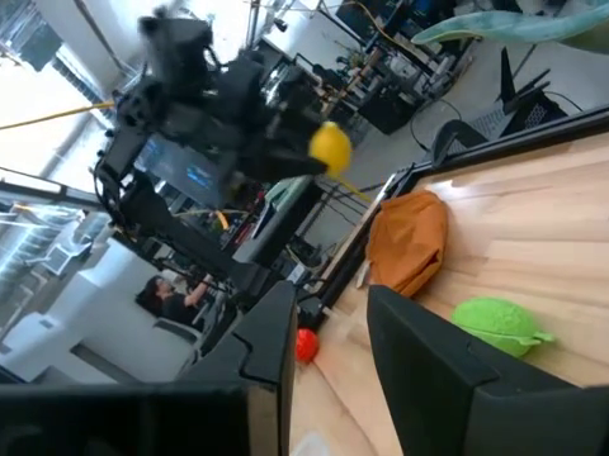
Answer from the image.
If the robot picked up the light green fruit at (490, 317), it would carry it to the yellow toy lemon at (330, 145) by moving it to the left in the frame.
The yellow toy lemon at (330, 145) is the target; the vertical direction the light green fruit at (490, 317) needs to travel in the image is up.
